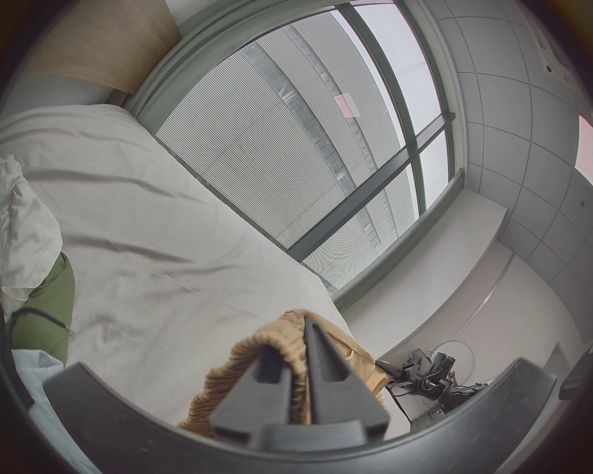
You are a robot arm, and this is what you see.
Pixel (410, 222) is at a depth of 1.78 m.
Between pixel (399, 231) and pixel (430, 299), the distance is 0.89 m.
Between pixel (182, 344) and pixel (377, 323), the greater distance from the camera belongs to pixel (377, 323).
